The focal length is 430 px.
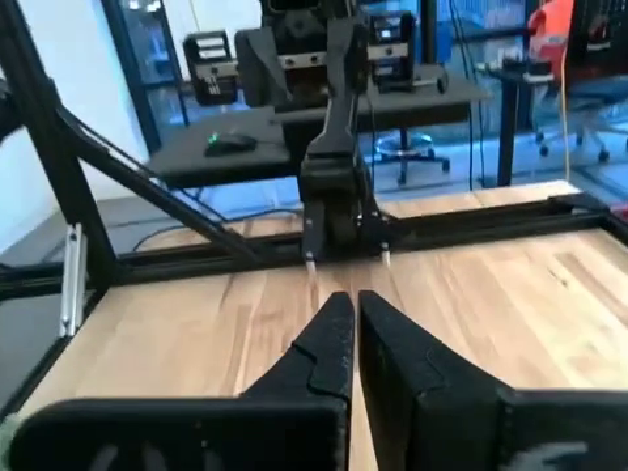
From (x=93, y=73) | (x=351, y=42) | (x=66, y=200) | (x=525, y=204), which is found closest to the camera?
(x=351, y=42)

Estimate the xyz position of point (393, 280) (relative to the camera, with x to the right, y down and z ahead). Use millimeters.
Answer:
(104, 59, 558)

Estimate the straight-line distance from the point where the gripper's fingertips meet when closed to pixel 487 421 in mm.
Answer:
69

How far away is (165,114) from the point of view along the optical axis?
3.367 metres

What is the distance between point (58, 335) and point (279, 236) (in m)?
0.339

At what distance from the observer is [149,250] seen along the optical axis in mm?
687

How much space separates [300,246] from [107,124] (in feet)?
10.207

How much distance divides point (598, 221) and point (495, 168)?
264.1cm

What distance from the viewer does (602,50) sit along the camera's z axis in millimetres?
1922

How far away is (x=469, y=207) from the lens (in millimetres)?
716

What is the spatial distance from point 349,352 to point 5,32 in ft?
1.950

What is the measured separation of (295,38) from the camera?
13.12 inches

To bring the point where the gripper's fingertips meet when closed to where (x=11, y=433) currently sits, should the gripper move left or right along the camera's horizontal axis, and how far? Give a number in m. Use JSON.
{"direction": "left", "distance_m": 0.200}

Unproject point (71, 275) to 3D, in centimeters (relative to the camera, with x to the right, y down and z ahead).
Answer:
(-32.7, 5.4, 56.8)

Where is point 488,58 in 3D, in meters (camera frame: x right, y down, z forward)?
(1.441, -1.464, 3.481)

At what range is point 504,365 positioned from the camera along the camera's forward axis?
0.406 meters

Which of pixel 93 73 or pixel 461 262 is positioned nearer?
pixel 461 262

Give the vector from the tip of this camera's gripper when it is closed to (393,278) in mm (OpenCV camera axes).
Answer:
(95, 38, 455)

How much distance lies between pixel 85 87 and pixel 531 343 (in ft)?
11.276

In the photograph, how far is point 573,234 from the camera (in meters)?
0.599

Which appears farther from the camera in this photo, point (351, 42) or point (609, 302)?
point (609, 302)

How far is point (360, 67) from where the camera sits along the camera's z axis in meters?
0.330

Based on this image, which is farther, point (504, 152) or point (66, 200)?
point (504, 152)

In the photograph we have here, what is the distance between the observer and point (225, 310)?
546mm

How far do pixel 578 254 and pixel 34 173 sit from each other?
11.442 ft

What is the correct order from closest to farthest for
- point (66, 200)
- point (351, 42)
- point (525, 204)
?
point (351, 42), point (66, 200), point (525, 204)

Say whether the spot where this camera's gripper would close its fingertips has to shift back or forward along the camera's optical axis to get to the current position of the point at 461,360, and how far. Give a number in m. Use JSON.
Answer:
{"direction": "back", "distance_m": 0.040}
